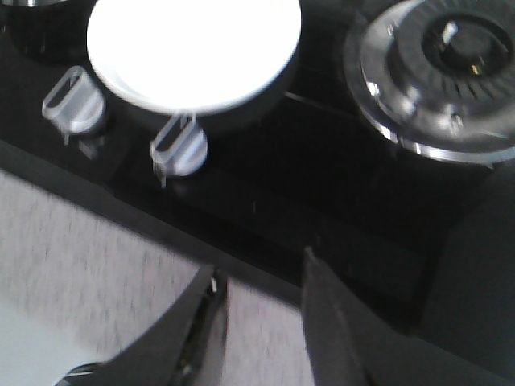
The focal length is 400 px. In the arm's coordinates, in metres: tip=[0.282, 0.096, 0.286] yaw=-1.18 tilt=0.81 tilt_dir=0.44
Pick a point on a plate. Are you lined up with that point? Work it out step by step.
Plate: at (172, 56)
Going straight down, the gripper lands at: (279, 338)
Offset right in the picture ≈ -0.085 m
Offset up in the picture ≈ 0.237 m
Picture right, in the arm's axes = (cos(yaw), sin(yaw)) = (cos(-1.18), sin(-1.18)) = (0.381, -0.925)
Picture up, in the arm's axes = (-sin(yaw), cos(yaw)) = (0.925, 0.381)
Move = offset right × picture right + offset up × picture up = -0.085 × (0.381, -0.925) + 0.237 × (0.925, 0.381) = (0.187, 0.169) m
New position = tip + move = (0.282, 0.096) + (0.187, 0.169) = (0.469, 0.265) m
Distance to move = √(0.187² + 0.169²) = 0.252 m
Lined up (within 0.02 m)? 0.252 ≥ 0.02, so no
